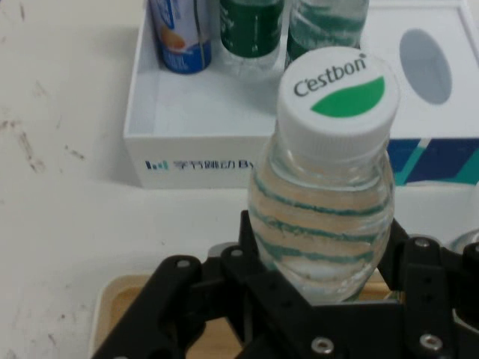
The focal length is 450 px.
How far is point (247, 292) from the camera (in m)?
0.12
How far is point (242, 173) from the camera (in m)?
0.39
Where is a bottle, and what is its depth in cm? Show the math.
Location: (319, 22)
Edges: (288, 33), (361, 33)
Apparent span = 361 − 288 = 73 px
Real span ≈ 5.8 cm
Distance = focal length × real span / apparent span = 450 × 5.8 / 73 = 35.8 cm
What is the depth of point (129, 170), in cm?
42.5
